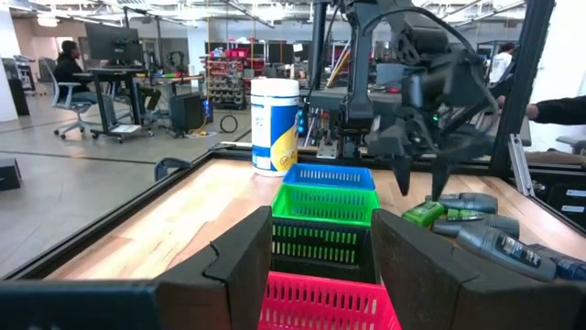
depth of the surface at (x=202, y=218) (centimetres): 48.8
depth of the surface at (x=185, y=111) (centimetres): 350.7
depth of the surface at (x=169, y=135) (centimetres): 351.3
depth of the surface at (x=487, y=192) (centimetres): 61.6
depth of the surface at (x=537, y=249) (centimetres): 35.8
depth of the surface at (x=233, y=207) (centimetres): 52.7
